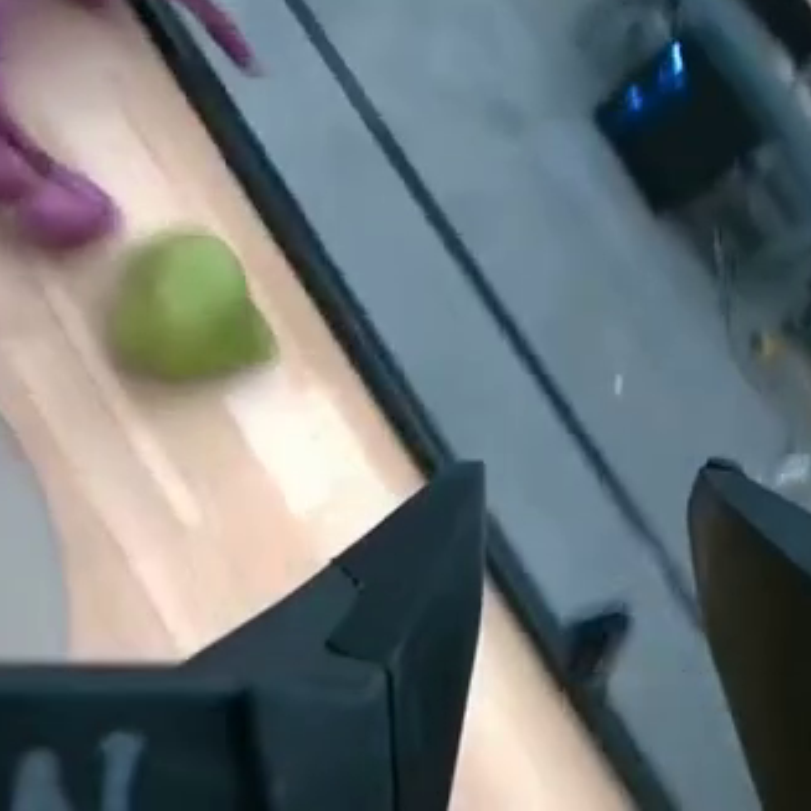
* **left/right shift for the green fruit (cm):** left: 18.5
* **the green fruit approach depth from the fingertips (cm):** 29.7
